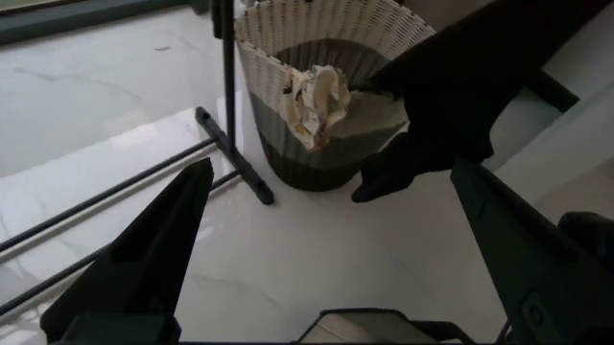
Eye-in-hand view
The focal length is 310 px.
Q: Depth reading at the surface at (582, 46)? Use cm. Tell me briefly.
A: The camera depth at the surface at (582, 46) is 127.6 cm.
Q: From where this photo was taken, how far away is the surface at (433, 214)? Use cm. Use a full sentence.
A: Seen from the camera, the surface at (433, 214) lies at a depth of 102.8 cm.
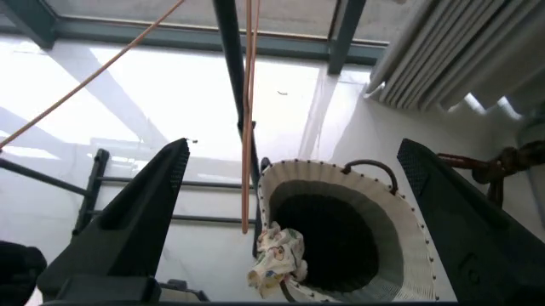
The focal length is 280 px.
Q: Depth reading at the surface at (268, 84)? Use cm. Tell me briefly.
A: The camera depth at the surface at (268, 84) is 132.6 cm.
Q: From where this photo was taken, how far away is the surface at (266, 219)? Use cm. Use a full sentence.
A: Seen from the camera, the surface at (266, 219) lies at a depth of 71.0 cm.
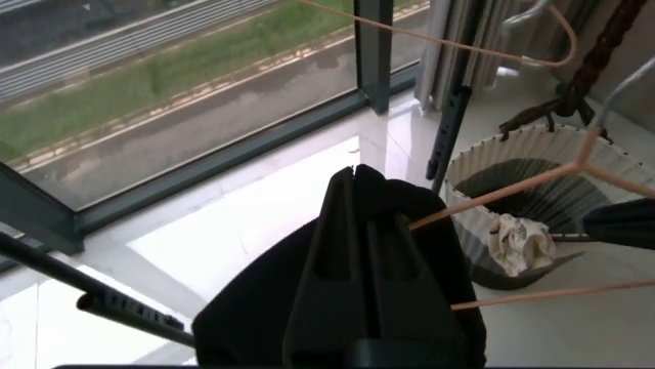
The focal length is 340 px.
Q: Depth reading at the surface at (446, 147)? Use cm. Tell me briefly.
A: The camera depth at the surface at (446, 147) is 75.8 cm.
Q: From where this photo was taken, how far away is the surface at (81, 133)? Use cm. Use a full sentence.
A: Seen from the camera, the surface at (81, 133) lies at a depth of 117.3 cm.
